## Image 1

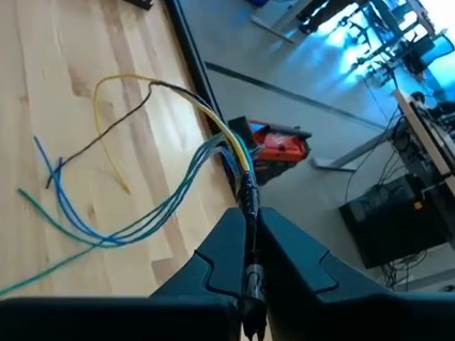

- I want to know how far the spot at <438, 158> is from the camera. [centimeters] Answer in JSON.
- {"estimate_cm": 181.7}
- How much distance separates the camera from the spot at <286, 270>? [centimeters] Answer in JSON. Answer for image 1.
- {"estimate_cm": 7.0}
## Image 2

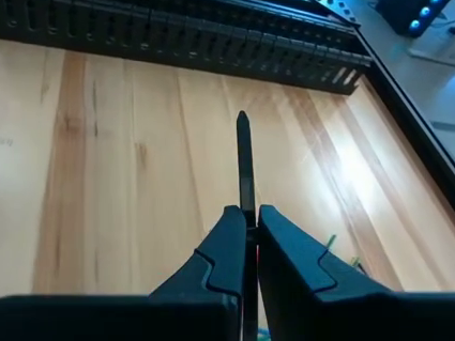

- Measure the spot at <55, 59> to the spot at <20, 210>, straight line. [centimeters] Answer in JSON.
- {"estimate_cm": 13.5}
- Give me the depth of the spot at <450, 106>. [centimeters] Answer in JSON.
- {"estimate_cm": 220.7}
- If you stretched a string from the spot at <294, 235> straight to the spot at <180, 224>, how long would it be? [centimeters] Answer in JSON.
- {"estimate_cm": 14.1}
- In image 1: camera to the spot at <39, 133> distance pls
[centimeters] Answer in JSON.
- {"estimate_cm": 32.3}
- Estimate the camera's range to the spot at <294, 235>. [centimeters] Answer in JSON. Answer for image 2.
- {"estimate_cm": 8.3}
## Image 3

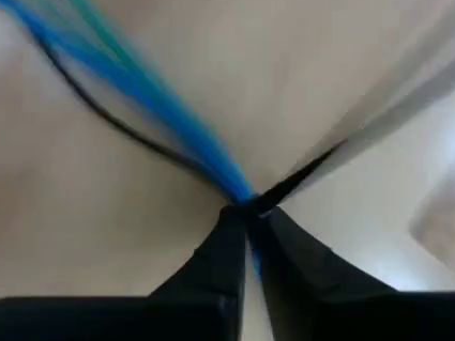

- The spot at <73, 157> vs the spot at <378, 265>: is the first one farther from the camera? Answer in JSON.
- {"estimate": false}
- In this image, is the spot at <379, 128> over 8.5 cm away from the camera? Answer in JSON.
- {"estimate": true}
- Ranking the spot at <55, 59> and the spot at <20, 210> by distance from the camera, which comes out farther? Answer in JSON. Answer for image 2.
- {"estimate": "spot at <55, 59>"}
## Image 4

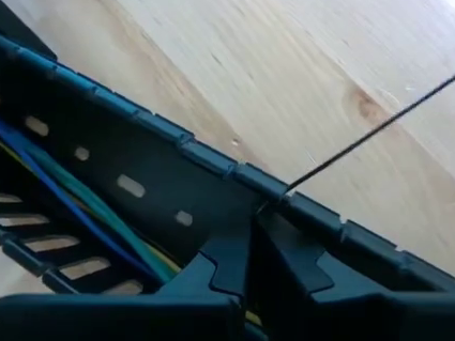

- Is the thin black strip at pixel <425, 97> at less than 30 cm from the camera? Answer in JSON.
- {"estimate": true}
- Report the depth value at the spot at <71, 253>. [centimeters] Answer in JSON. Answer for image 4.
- {"estimate_cm": 11.5}
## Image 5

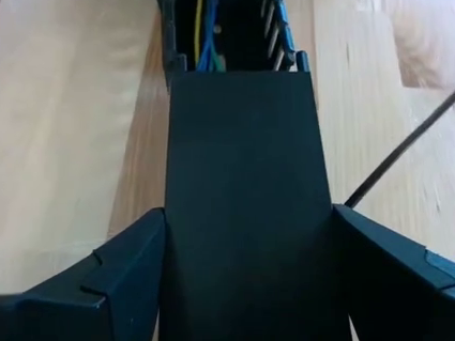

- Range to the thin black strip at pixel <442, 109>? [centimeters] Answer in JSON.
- {"estimate_cm": 17.6}
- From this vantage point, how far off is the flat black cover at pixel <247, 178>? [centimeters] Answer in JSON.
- {"estimate_cm": 9.9}
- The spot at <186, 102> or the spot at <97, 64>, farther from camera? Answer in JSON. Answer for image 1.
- {"estimate": "spot at <186, 102>"}
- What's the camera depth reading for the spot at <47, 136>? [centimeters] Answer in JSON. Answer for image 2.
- {"estimate_cm": 22.3}
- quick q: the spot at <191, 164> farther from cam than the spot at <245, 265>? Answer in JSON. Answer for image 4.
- {"estimate": true}
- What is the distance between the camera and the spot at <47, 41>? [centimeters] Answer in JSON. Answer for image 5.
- {"estimate_cm": 19.0}
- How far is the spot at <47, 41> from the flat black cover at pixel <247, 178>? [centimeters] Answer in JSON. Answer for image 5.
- {"estimate_cm": 15.7}
